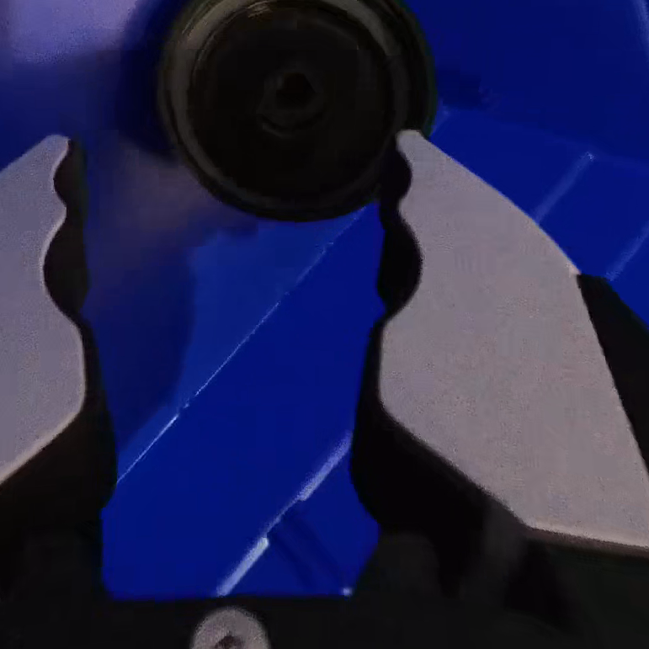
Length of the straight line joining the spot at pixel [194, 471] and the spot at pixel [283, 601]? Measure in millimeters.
158 mm
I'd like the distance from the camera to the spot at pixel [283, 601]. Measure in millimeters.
59 mm
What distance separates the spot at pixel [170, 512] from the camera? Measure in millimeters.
208 mm
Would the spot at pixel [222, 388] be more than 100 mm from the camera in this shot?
yes
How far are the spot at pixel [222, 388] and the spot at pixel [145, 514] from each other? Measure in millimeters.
42 mm
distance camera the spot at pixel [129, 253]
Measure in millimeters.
184 mm
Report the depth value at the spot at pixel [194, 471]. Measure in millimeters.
211 mm
